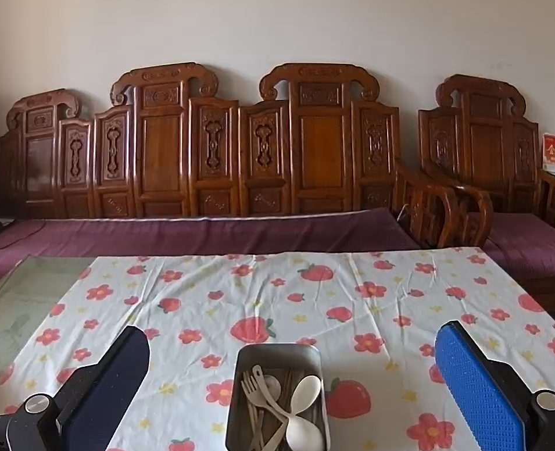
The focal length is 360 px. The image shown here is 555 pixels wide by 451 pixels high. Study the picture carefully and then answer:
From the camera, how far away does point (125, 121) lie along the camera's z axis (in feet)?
4.91

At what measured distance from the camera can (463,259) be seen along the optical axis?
0.86m

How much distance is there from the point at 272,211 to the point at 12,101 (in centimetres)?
157.7

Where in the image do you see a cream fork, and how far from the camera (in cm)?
(251, 390), 47.3 cm

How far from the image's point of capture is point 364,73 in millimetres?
1423

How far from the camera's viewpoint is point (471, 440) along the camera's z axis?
0.37 metres

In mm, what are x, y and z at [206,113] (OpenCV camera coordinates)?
(-314, -486, 1486)

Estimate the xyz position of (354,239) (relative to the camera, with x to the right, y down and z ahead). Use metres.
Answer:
(0.270, 0.050, 1.239)

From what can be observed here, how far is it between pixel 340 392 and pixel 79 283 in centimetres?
66.0

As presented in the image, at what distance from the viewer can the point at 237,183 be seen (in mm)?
1517

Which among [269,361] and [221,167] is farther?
[221,167]

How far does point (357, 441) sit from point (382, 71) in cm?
148.4

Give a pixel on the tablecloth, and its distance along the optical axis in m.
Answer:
[352,297], 0.727 m

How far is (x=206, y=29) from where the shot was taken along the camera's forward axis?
1.41m

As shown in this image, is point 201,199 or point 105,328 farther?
point 201,199

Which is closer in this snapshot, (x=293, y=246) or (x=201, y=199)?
(x=293, y=246)

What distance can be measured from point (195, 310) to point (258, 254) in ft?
1.61

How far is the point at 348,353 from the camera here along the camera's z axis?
569 millimetres

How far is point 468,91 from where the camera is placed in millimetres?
1421
